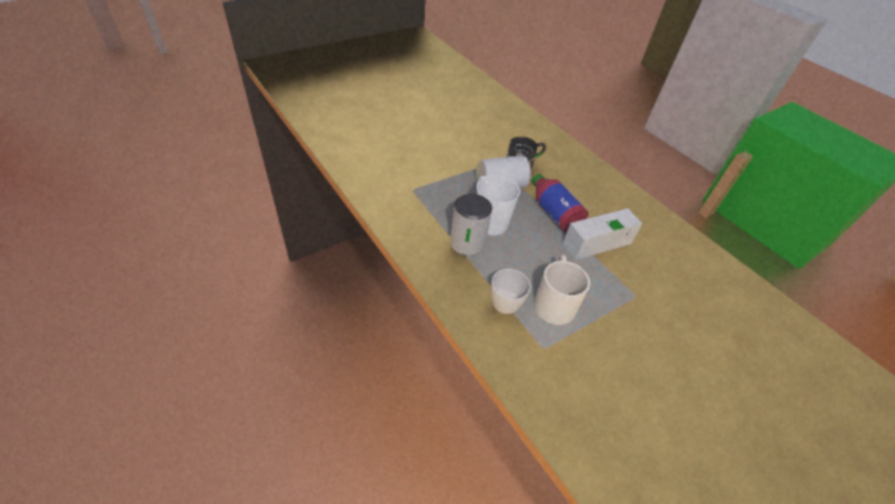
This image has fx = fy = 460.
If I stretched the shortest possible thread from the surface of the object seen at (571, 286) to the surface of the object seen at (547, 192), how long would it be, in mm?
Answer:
113
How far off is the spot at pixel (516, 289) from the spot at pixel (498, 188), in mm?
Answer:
240
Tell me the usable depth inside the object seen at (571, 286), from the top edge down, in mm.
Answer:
84
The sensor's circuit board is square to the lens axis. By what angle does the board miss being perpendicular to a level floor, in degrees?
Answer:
48
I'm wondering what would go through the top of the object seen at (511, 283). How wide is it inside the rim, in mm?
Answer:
67
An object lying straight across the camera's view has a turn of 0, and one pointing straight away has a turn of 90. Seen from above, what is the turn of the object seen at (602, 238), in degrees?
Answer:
23
